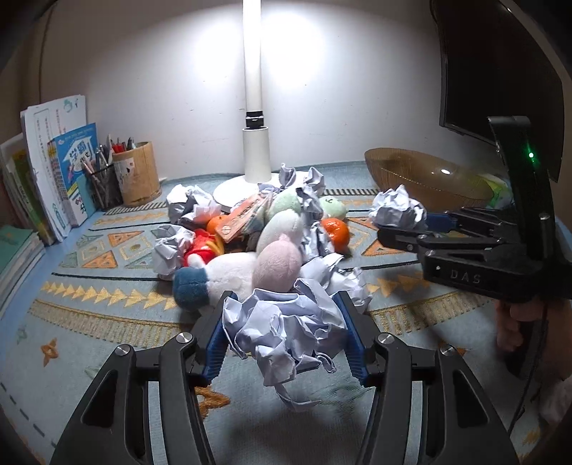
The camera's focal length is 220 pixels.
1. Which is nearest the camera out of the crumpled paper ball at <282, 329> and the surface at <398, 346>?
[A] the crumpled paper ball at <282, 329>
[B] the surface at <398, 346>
B
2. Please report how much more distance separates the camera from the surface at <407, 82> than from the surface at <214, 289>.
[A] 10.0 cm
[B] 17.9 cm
B
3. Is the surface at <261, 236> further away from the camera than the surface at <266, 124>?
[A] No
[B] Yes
A
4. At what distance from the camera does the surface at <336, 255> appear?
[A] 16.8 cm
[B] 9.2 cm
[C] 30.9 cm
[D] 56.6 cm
A
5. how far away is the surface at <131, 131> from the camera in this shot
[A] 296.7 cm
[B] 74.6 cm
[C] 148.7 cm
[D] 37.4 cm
D
